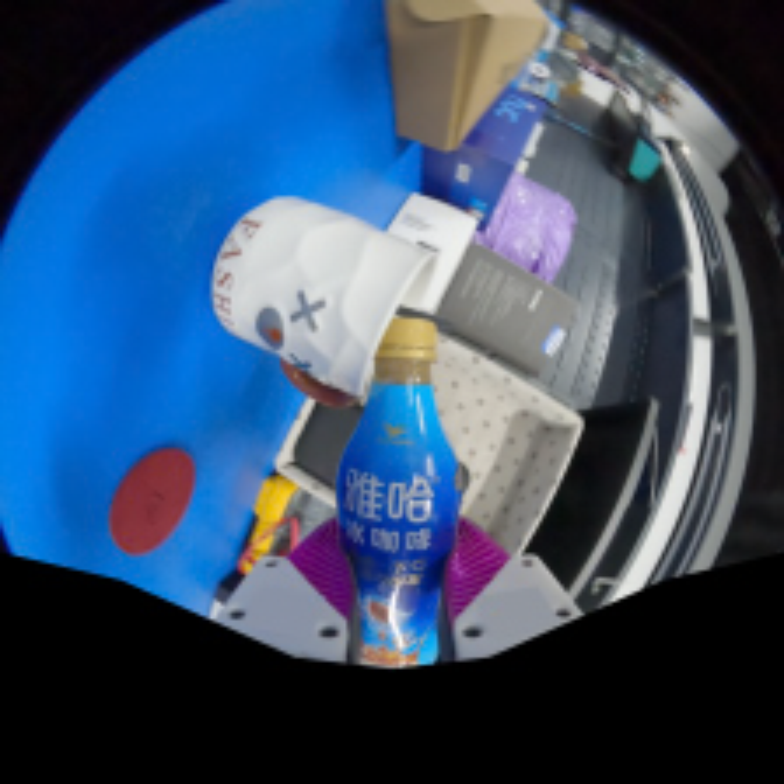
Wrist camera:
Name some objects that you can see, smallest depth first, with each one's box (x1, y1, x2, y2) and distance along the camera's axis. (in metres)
white paper cup: [214, 196, 434, 396], 0.110 m
dark blue box: [424, 88, 546, 228], 0.285 m
white box: [388, 192, 476, 315], 0.330 m
yellow plastic object: [238, 476, 298, 574], 0.345 m
purple plastic package: [476, 172, 578, 284], 0.411 m
dark gray box: [438, 245, 578, 374], 0.418 m

